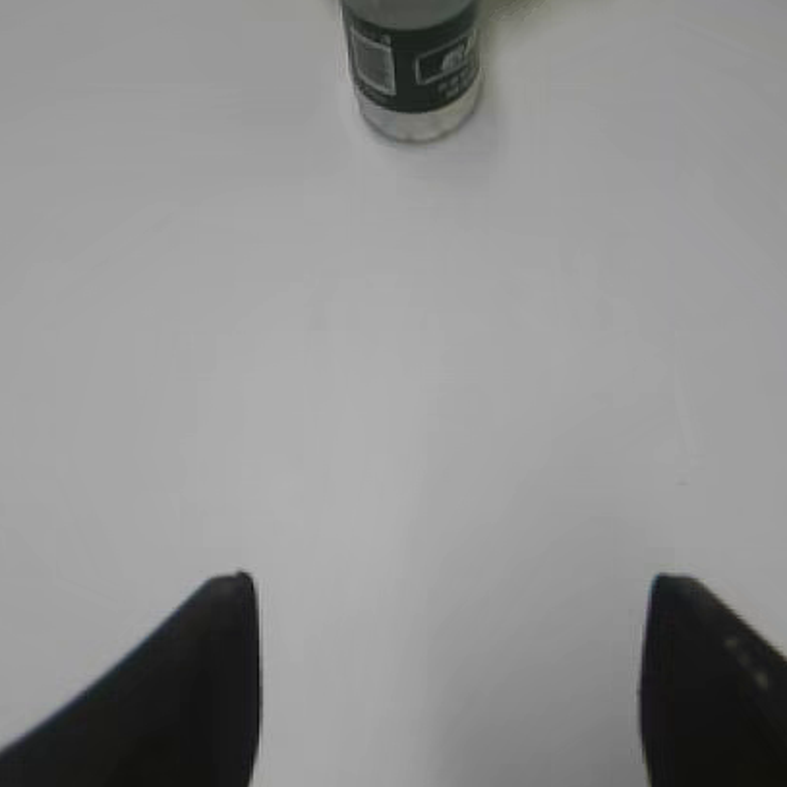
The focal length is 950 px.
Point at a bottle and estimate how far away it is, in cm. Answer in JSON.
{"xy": [408, 8], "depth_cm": 36.6}
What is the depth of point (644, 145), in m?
0.44
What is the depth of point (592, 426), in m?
0.40
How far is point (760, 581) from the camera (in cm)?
37.1
